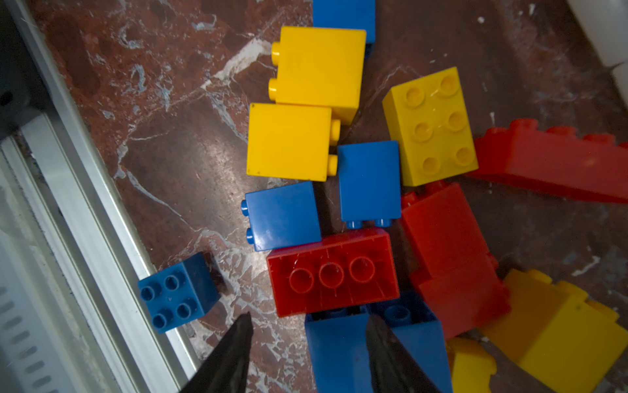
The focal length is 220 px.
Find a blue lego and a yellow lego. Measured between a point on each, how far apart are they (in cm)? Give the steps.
Blue lego: at (180, 293), depth ≈ 12.7 cm
Yellow lego: at (424, 104), depth ≈ 10.9 cm
Gap in the image plane ≈ 16.1 cm
Depth gap = 12.7 - 10.9 = 1.8 cm
Distance = sqrt(gap in the image plane^2 + depth gap^2) = sqrt(16.1^2 + 1.8^2) = 16.2 cm
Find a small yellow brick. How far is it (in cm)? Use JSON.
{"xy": [293, 133], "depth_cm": 10.4}
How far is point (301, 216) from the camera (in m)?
0.121
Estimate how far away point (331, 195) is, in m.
0.135
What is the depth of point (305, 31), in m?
0.102
